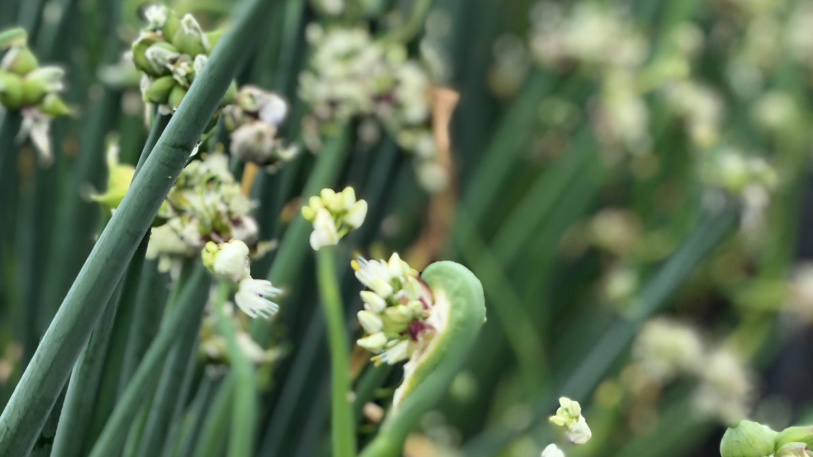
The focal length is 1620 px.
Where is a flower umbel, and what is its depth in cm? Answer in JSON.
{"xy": [201, 213], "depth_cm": 41.8}
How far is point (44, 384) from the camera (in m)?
0.364
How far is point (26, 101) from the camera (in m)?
0.474
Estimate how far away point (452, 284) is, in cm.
34.9
